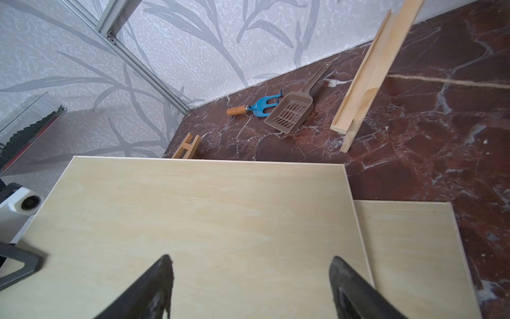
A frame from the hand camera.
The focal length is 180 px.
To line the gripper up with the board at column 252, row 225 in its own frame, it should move 0.003 m to the right and 0.094 m down.
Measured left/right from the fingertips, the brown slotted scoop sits 0.104 m to the right.
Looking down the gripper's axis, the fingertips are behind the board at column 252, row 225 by 0.119 m.
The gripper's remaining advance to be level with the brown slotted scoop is 0.383 m.
